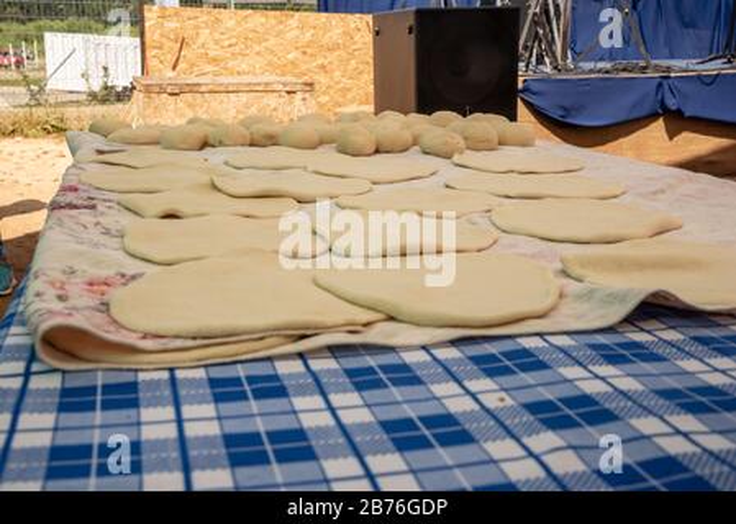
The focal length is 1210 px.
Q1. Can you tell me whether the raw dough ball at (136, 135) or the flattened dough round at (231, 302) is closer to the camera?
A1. flattened dough round

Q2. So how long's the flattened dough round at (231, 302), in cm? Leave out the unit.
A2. 24

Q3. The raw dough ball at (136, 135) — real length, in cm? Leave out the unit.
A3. 9

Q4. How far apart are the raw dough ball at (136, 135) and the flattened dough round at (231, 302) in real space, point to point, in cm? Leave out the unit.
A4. 77

